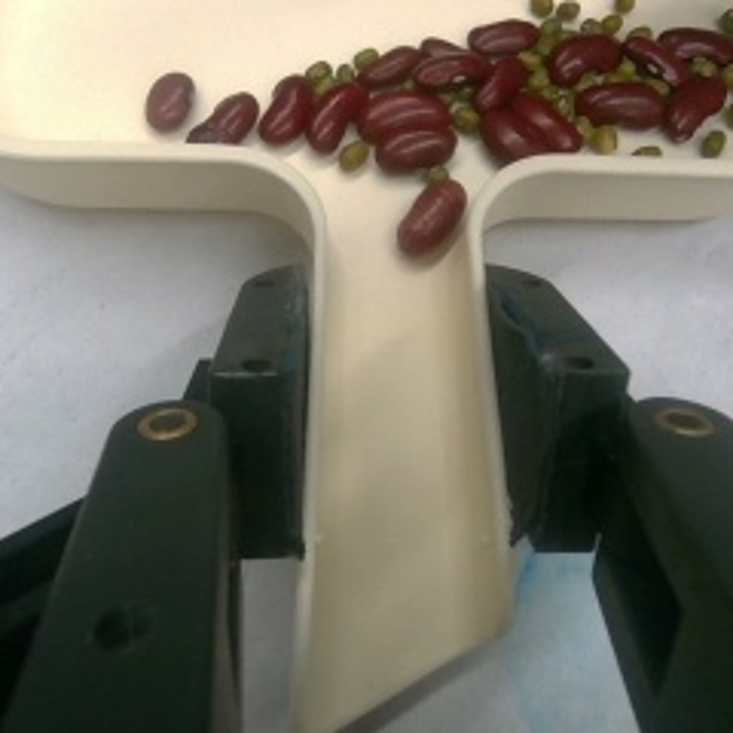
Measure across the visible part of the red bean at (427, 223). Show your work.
Real size ≈ 1.4 cm
Edge pixels: (409, 251), (456, 180)
Apparent size = √((456 − 409)² + (251 − 180)²) = 85 px
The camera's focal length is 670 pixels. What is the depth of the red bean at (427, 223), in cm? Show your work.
Distance = focal length × real size / apparent size = 670 × 1.4 / 85 = 11.0 cm
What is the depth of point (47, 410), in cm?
11.5
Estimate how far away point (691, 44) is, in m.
0.124
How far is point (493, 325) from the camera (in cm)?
9.1
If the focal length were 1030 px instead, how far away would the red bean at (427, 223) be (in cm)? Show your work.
Distance = focal length × real size / apparent size = 1030 × 1.4 / 85 = 17.0 cm
